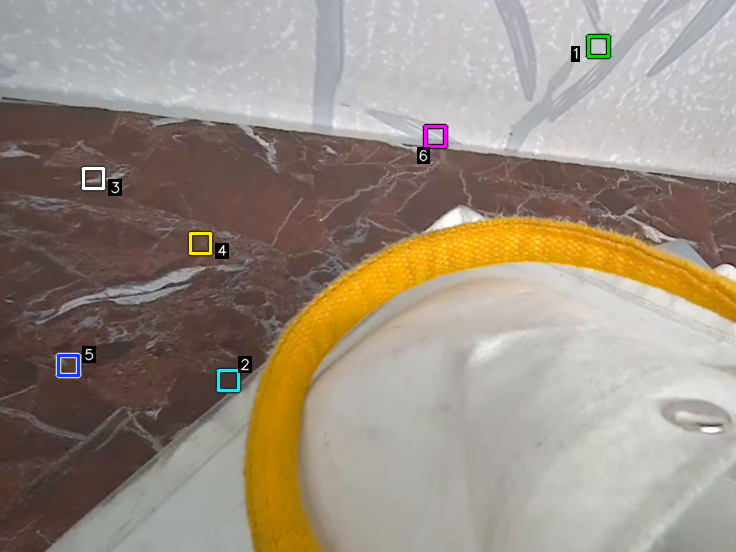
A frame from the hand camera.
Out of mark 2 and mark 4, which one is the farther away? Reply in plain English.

Mark 4 is further.

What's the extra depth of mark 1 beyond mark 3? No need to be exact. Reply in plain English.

Roughly 8 centimetres.

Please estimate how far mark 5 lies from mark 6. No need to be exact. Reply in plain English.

I get 39 centimetres.

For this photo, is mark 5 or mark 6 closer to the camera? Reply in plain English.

Closer: mark 5

